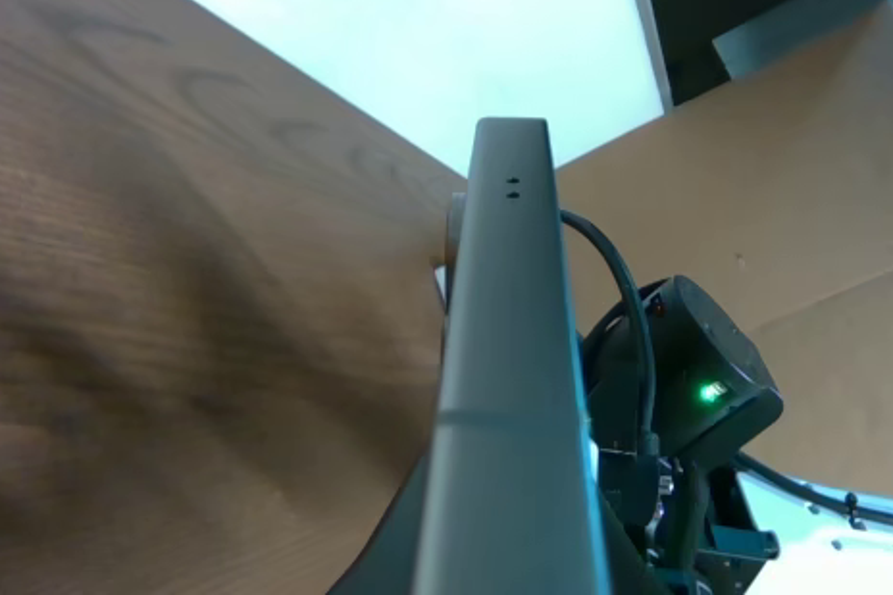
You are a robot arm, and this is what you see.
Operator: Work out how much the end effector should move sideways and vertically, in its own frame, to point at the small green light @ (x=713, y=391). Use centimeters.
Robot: Shift 7.2 cm right and 7.7 cm down.
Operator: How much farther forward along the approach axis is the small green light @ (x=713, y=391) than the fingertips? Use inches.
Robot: Looks like 4.5 in.
